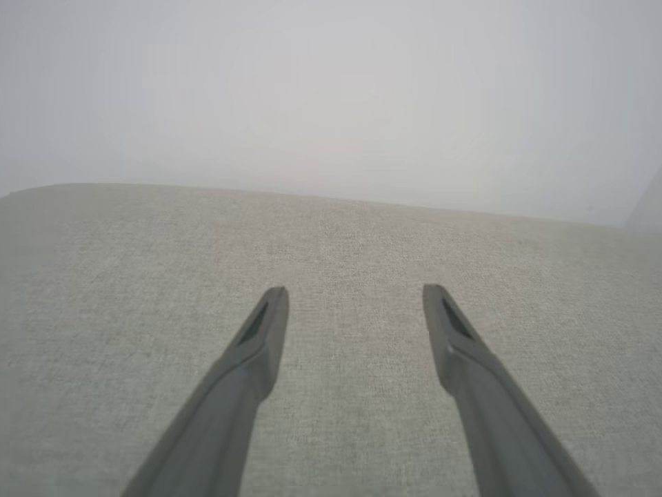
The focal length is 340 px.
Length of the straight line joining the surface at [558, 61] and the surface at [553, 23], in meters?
Approx. 0.059 m
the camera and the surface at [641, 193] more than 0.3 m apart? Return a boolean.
True
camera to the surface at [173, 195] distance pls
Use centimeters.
Approx. 39.8 cm
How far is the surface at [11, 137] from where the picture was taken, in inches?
Approx. 21.1 in
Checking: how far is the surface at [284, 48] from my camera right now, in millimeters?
Approx. 479 mm
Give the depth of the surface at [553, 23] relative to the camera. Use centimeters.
Approx. 45.7 cm
